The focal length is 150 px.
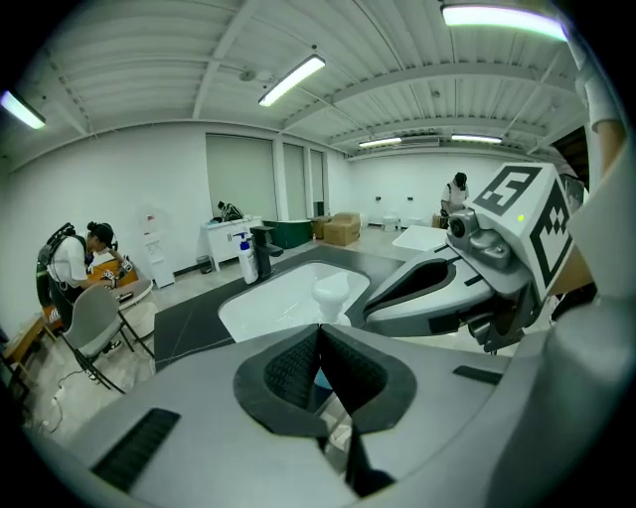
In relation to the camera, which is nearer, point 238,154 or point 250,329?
point 250,329

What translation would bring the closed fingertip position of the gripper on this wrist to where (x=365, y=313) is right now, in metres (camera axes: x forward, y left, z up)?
(0.023, -0.037, -0.004)

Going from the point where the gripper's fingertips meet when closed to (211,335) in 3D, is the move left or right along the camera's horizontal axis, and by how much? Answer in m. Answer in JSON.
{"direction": "left", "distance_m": 0.252}

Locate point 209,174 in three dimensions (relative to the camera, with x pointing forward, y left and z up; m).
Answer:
(2.402, 2.164, 1.559)

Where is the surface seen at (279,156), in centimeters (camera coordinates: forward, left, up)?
(339.3, 98.0, 246.0)

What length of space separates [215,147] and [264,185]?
140.9cm

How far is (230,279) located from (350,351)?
255.7cm

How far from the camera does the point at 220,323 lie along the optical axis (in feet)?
1.029

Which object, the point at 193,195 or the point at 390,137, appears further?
the point at 390,137

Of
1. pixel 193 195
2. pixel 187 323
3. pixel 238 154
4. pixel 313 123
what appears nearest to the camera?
pixel 187 323

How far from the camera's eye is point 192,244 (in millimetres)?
2314

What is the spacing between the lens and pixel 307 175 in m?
4.186

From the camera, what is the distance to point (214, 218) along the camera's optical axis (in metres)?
2.397

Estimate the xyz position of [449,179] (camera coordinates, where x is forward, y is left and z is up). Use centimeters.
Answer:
(345.2, -402.1, 224.9)

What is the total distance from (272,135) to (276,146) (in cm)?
30.0

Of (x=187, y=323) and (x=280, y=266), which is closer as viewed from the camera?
(x=187, y=323)

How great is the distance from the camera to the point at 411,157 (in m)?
3.990

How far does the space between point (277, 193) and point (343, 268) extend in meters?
3.594

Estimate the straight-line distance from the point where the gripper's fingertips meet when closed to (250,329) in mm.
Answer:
326

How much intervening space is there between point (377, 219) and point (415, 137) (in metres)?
3.057

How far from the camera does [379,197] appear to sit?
508.6cm

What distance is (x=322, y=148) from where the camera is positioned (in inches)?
170.80

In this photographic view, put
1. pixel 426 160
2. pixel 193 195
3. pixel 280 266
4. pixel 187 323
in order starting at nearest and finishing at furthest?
1. pixel 187 323
2. pixel 280 266
3. pixel 193 195
4. pixel 426 160

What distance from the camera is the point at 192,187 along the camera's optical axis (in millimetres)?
2132

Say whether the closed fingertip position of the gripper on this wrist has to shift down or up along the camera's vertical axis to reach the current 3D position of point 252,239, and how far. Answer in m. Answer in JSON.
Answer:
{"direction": "up", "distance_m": 0.100}

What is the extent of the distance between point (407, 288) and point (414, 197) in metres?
5.513

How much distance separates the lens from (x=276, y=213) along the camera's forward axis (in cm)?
379.7
